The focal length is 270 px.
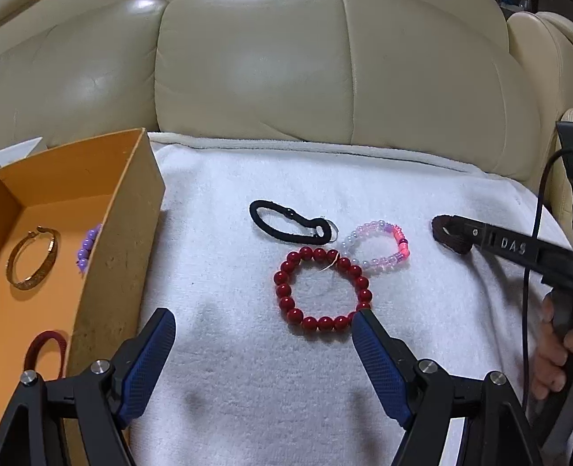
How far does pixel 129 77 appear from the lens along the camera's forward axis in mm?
277

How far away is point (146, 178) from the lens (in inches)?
6.61

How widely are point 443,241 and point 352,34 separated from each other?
0.248 m

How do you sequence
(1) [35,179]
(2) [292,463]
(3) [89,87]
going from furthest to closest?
(3) [89,87] > (1) [35,179] > (2) [292,463]

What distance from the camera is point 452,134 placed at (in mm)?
298

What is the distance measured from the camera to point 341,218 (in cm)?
21.9

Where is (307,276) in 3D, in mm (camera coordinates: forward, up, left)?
(177, -28, -14)

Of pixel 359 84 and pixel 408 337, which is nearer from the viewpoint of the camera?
pixel 408 337

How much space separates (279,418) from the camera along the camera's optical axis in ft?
0.387

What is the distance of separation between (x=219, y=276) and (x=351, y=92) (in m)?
0.240

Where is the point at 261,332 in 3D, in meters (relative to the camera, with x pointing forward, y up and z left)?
(0.149, -0.057, 0.014)

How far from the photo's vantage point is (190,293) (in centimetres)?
16.2

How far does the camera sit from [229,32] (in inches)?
10.17

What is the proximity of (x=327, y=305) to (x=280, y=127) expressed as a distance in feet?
0.685

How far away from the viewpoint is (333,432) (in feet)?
0.374

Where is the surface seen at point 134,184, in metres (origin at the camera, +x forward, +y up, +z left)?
(0.149, 0.031, 0.094)

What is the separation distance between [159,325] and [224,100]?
0.268 meters

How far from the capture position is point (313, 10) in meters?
0.246

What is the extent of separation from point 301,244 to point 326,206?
0.049 m

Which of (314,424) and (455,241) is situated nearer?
(314,424)

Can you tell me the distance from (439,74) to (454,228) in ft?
0.704

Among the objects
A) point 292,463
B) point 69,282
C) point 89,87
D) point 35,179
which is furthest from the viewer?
point 89,87

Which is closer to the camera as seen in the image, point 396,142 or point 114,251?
point 114,251
